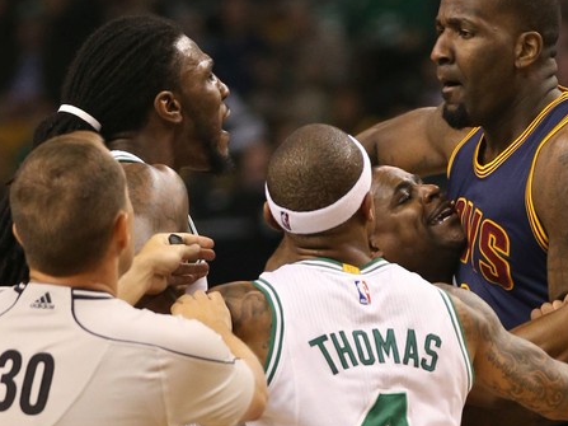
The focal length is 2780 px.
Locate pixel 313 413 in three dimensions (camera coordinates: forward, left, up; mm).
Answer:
(7103, -75, -513)

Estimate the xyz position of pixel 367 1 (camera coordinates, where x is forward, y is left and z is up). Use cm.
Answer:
(2221, -67, 169)

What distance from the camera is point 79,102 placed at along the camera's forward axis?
8976 millimetres

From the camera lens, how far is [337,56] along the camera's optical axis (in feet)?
70.1

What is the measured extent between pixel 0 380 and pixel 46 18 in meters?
16.7

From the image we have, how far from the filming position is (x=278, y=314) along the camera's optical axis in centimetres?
721

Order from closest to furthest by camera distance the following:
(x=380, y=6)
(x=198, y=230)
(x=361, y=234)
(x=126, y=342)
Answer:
(x=126, y=342), (x=361, y=234), (x=198, y=230), (x=380, y=6)

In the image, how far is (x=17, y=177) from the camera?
6.67m

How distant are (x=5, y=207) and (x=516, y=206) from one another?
1.81 metres

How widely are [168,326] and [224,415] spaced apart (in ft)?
0.87

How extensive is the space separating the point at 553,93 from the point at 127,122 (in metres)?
1.74

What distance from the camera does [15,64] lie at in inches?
916

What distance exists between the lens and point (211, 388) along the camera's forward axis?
6474mm

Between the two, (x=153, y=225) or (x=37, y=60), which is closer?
(x=153, y=225)

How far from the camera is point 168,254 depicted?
727cm

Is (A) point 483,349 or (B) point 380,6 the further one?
(B) point 380,6

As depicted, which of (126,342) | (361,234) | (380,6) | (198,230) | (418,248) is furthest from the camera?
(380,6)

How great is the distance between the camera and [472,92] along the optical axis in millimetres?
9747

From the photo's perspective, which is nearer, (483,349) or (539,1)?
(483,349)

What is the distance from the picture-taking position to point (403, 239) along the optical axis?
29.9ft

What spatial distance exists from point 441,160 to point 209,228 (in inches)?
267

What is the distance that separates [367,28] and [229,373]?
15.6 meters

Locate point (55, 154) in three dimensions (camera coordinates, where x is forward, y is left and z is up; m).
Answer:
(6.55, 0.54, 0.14)
